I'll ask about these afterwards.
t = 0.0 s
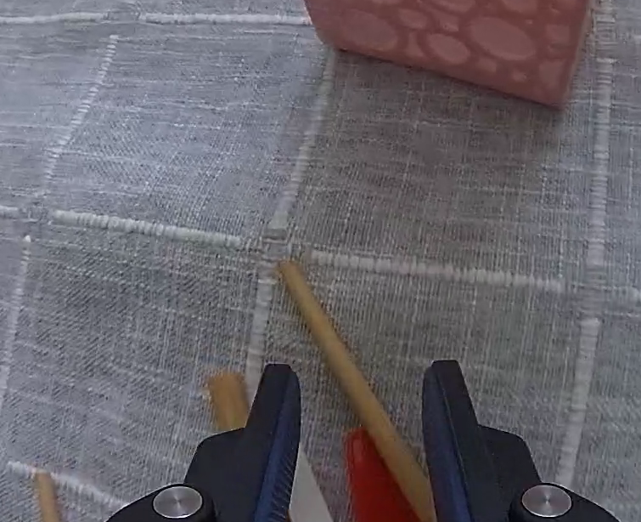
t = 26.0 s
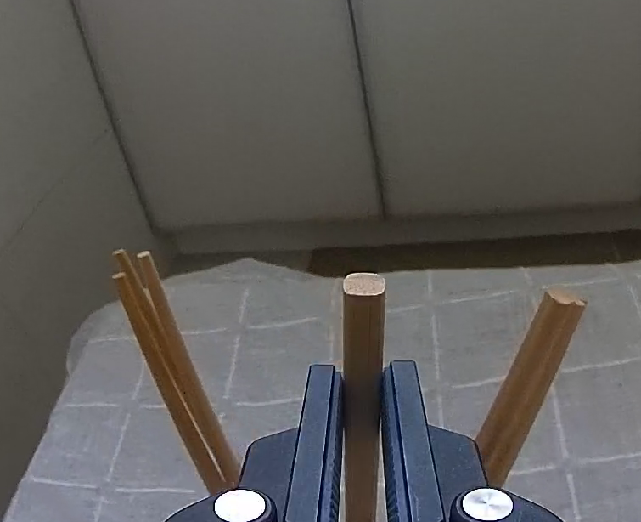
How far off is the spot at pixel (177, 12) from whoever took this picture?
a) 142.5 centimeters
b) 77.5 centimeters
b) 77.5 centimeters
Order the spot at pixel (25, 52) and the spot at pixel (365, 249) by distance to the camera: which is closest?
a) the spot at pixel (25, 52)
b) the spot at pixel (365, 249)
a) the spot at pixel (25, 52)
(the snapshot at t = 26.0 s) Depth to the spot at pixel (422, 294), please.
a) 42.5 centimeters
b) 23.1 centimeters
a) 42.5 centimeters
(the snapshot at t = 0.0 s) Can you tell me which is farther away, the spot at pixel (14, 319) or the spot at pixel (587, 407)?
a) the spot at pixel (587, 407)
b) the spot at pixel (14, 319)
b) the spot at pixel (14, 319)
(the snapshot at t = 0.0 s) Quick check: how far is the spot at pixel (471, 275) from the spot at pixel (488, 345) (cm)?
1.7 centimeters.
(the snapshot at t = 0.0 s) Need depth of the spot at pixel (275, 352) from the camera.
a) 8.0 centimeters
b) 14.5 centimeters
b) 14.5 centimeters
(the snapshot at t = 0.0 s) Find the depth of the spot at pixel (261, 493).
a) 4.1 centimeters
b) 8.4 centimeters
b) 8.4 centimeters
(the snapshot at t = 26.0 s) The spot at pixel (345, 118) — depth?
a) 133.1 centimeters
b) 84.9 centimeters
b) 84.9 centimeters
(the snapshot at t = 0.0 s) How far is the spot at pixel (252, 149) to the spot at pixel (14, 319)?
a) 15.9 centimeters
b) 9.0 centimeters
b) 9.0 centimeters
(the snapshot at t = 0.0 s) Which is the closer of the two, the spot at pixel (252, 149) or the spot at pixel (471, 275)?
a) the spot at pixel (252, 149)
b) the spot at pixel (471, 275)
b) the spot at pixel (471, 275)
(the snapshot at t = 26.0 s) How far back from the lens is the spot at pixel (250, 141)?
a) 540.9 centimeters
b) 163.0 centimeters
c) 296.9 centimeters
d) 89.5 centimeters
d) 89.5 centimeters
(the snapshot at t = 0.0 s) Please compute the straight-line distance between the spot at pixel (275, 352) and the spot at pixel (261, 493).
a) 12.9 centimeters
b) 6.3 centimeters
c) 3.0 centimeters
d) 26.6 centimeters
b) 6.3 centimeters
